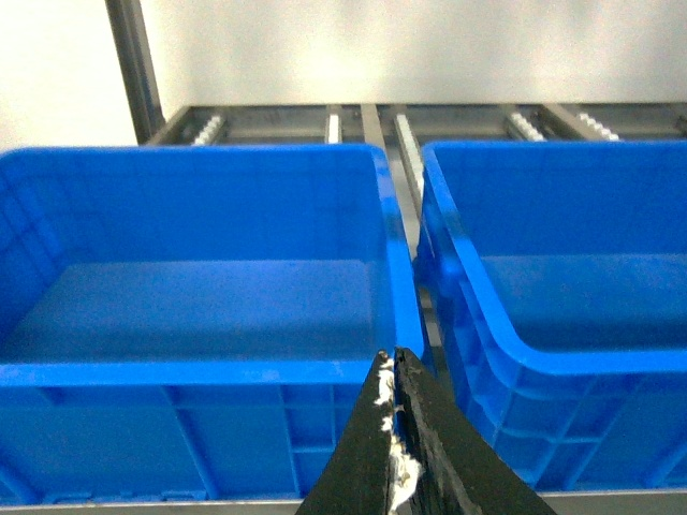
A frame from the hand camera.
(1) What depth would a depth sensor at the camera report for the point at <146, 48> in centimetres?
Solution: 85.9 cm.
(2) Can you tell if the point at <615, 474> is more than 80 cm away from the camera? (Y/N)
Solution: N.
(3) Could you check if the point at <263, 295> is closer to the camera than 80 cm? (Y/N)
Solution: Y.
